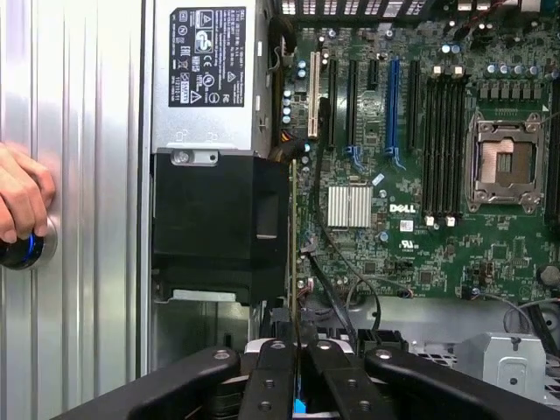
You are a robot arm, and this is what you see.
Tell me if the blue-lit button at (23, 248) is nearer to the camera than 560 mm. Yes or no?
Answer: yes
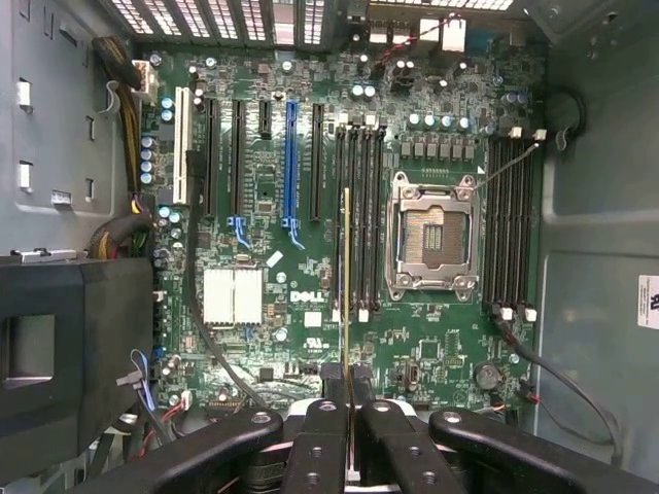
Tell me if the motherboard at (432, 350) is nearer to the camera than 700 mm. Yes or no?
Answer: yes
